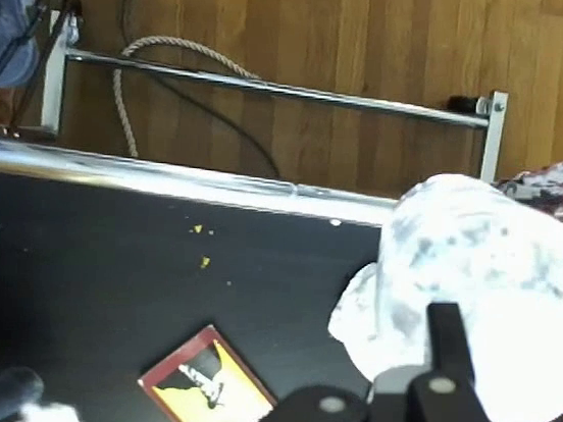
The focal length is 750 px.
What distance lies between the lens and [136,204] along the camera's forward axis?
88.6 cm

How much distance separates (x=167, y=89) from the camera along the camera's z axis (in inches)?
51.68

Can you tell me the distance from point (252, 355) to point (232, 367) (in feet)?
0.10

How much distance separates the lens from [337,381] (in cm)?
91.9

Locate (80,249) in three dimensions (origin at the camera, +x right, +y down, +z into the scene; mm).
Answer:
(-225, 45, 885)

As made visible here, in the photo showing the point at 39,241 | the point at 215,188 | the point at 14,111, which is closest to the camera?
the point at 215,188

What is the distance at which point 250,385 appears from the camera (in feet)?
2.95

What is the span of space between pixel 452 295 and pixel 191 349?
0.74 metres

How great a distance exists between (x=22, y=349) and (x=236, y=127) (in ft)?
1.86

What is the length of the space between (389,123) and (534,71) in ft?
1.02

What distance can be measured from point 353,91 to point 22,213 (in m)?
0.67

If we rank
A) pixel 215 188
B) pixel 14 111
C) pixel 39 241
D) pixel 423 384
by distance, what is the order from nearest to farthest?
pixel 423 384 < pixel 215 188 < pixel 39 241 < pixel 14 111

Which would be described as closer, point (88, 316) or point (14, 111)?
point (88, 316)

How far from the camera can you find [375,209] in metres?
0.49

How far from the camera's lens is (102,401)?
0.90 metres

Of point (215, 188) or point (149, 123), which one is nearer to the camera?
point (215, 188)

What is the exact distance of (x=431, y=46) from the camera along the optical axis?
136.8cm

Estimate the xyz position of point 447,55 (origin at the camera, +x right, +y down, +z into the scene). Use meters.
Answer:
(0.305, -0.285, 1.372)

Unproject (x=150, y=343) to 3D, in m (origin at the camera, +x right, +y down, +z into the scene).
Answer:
(-0.152, 0.156, 0.898)

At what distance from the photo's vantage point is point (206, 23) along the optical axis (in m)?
1.32

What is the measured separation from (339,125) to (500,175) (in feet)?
1.08

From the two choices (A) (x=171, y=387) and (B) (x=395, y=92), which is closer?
(A) (x=171, y=387)

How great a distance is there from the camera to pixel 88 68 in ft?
4.25
